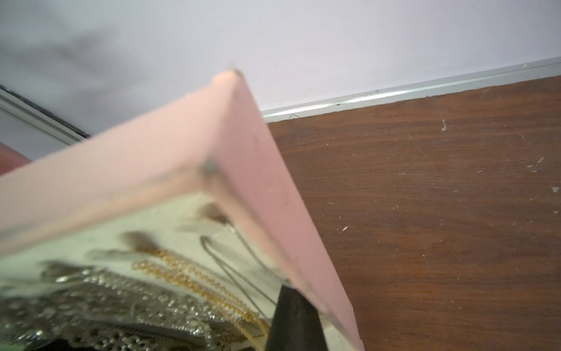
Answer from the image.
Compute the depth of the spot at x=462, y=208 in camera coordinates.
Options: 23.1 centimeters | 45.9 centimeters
23.1 centimeters
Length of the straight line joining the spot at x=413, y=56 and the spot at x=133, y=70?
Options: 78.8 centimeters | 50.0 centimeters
50.0 centimeters
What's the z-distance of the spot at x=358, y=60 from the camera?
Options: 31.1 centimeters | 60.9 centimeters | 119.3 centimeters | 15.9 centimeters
31.1 centimeters
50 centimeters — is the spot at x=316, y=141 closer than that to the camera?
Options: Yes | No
Yes
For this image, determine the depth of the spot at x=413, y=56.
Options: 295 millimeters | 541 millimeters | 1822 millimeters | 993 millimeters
295 millimeters
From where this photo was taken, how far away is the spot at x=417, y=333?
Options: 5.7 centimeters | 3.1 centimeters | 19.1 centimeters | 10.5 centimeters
19.1 centimeters
